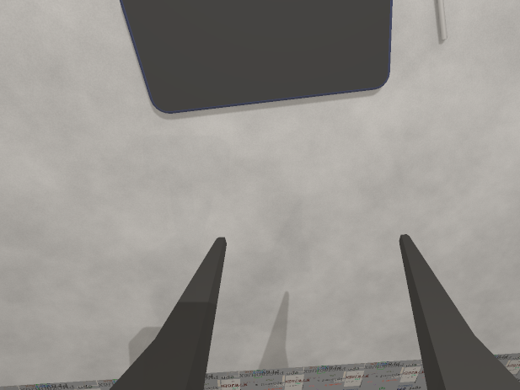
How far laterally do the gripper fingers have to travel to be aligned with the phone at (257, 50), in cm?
Best guess: 3.2 cm to the left.
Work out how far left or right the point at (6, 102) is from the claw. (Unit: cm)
Looks like 18.5 cm to the left.
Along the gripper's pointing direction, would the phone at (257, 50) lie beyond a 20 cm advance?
No.
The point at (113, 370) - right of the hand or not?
No.
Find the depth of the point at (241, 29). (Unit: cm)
About 21.1 cm from the camera.
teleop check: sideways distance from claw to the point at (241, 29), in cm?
4.0 cm to the left, more or less.
